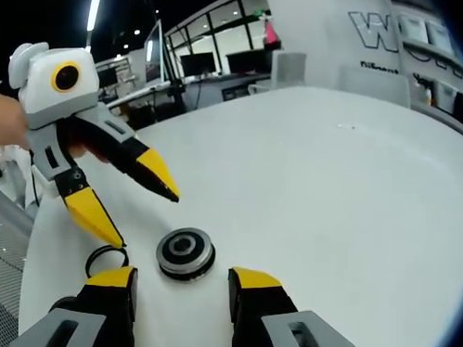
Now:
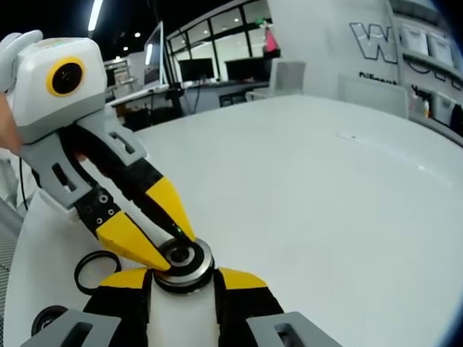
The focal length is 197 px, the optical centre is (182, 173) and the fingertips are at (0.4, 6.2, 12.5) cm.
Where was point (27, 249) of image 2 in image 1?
[39, 246]
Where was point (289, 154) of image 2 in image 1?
[291, 148]
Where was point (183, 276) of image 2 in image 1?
[185, 264]
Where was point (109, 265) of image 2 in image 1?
[117, 258]
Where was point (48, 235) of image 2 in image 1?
[60, 232]
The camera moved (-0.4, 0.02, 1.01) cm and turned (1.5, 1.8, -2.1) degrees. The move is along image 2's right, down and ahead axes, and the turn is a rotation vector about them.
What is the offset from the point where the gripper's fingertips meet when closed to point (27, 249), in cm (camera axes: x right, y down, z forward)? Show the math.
In image 1: (39, 246)
Lens distortion: too large to triangulate
Depth ≈ 16.1 cm
Right of the camera ≈ -17.8 cm
Down from the camera ≈ 8.7 cm
From the fingertips = (right, down, depth) − fingertips = (-17.8, 8.7, 16.1) − (0.4, 6.2, 12.5) = (-18.2, 2.5, 3.6) cm
Between the fingers? no
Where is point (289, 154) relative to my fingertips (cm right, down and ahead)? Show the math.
In image 1: (291, 148)
Lens distortion: too large to triangulate
Depth ≈ 26.6 cm
Right of the camera ≈ 16.2 cm
Down from the camera ≈ -2.9 cm
From the fingertips = (right, down, depth) − fingertips = (16.2, -2.9, 26.6) − (0.4, 6.2, 12.5) = (15.8, -9.1, 14.1) cm
Between the fingers? no
